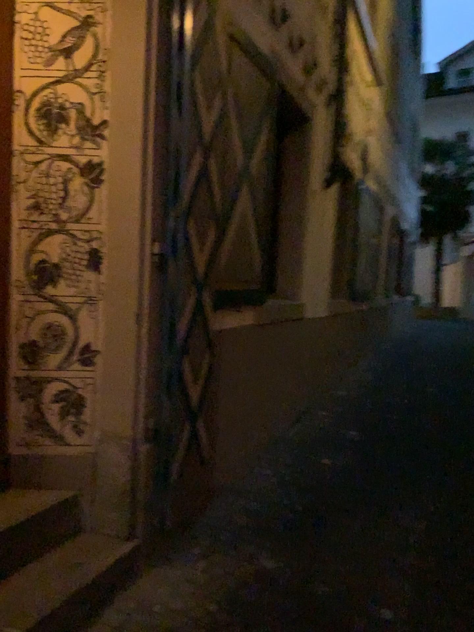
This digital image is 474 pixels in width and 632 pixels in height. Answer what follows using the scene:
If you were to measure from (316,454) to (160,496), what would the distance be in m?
1.72

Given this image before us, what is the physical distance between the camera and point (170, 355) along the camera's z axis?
2268mm

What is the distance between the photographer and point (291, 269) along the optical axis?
177 inches

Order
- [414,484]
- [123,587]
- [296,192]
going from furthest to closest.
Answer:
[296,192], [414,484], [123,587]

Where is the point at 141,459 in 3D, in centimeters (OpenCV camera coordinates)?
(-41, 65, 226)

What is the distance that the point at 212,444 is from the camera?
9.04 feet

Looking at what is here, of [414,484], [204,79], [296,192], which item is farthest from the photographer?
[296,192]

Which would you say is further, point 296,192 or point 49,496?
point 296,192

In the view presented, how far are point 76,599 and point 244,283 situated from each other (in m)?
1.87

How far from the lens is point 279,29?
3.50 meters

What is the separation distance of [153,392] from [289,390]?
2.15 meters

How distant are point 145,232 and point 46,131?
1.94ft

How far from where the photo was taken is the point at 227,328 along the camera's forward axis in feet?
9.64

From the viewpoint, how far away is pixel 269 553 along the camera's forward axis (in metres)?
2.46

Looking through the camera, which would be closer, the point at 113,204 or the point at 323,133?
the point at 113,204

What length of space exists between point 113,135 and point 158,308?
74cm

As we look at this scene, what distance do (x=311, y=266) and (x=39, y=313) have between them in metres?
2.86

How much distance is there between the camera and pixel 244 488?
10.2 feet

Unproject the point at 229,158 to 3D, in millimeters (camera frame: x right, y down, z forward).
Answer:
(-33, -783, 2709)

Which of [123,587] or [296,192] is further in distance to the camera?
[296,192]

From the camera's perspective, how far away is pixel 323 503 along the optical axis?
9.84ft

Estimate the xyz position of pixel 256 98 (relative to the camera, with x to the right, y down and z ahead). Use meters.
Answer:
(0.12, -1.24, 3.08)

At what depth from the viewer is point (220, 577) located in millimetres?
2229
